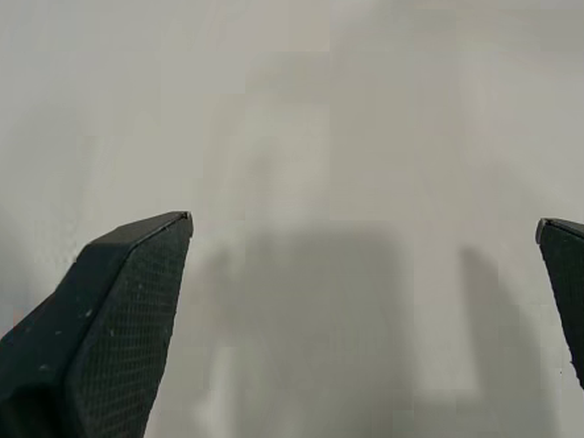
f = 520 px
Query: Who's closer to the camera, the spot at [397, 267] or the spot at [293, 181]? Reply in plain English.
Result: The spot at [397, 267] sits closer.
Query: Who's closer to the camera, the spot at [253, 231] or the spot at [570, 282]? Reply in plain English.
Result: The spot at [570, 282] sits closer.
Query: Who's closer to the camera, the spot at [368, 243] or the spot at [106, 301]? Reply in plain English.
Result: The spot at [106, 301] sits closer.
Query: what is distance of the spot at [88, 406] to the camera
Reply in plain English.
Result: It's about 6.5 centimeters away.
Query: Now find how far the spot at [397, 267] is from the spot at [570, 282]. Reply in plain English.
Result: Around 7.9 centimeters.
